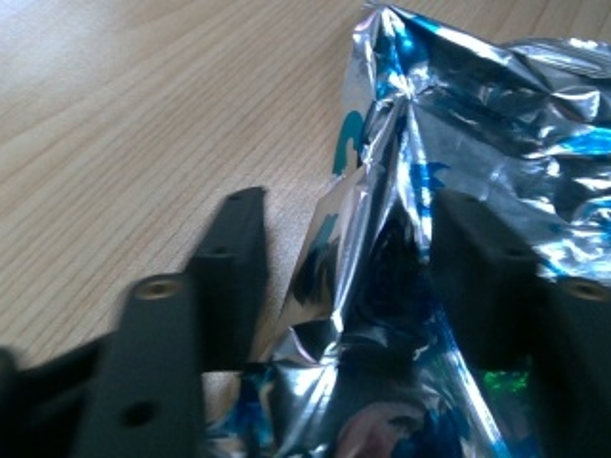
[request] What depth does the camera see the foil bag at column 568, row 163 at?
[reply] 4.1 in
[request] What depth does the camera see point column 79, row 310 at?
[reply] 4.3 in
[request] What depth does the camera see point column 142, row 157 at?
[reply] 4.9 in
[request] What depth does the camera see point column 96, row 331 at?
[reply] 4.2 in
